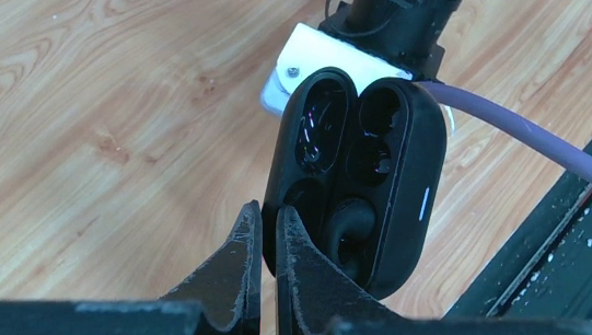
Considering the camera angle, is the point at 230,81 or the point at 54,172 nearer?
the point at 54,172

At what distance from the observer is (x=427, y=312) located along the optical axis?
1.301 ft

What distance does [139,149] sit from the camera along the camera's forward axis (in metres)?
0.37

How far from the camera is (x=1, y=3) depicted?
0.36 m

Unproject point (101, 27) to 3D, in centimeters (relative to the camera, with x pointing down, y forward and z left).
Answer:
(-11.4, 37.5, 15.9)

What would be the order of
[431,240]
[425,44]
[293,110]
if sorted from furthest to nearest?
1. [431,240]
2. [425,44]
3. [293,110]

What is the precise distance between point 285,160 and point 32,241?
28.7cm

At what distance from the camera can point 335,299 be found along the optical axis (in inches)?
3.11

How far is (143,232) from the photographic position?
359mm

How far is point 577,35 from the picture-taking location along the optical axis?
0.47 metres

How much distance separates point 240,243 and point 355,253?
0.04 metres

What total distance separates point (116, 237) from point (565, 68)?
17.19 inches

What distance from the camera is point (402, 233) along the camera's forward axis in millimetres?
133

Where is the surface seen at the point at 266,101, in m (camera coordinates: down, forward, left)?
(-0.032, 0.229, 0.015)

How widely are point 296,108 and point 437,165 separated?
43 millimetres

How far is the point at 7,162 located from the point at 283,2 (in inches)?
10.21

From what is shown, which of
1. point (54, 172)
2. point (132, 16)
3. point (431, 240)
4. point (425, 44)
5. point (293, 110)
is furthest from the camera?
point (431, 240)

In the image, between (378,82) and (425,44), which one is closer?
(378,82)

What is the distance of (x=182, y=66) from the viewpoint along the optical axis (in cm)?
38.4

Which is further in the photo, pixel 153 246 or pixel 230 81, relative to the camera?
pixel 230 81

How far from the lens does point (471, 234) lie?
41.6 cm

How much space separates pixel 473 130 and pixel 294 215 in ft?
1.13

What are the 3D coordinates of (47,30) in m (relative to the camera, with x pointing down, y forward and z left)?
(-0.110, 0.366, 0.199)
